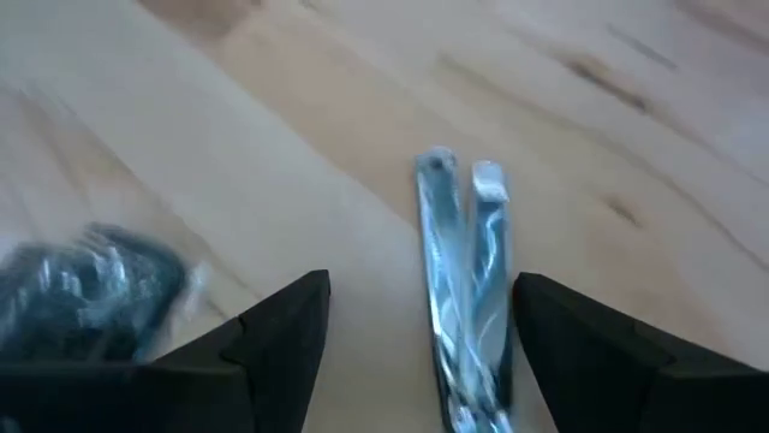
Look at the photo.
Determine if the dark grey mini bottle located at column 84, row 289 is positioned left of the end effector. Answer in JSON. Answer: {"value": true}
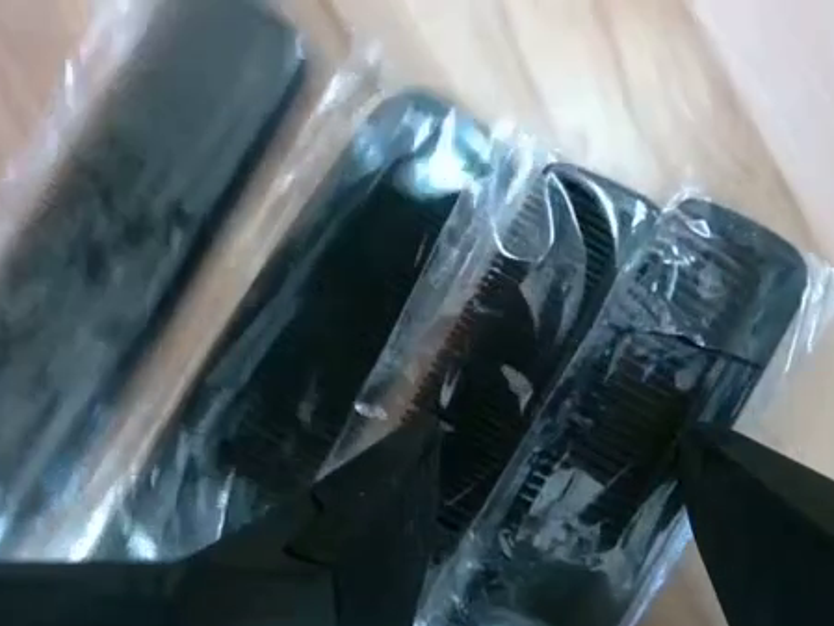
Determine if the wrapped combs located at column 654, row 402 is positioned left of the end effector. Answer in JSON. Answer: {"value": false}
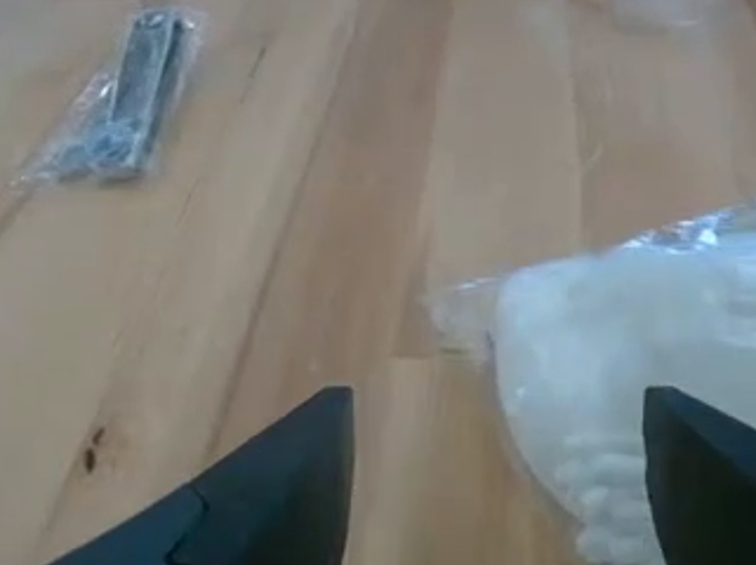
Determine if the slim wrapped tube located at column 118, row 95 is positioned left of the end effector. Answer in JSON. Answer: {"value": true}
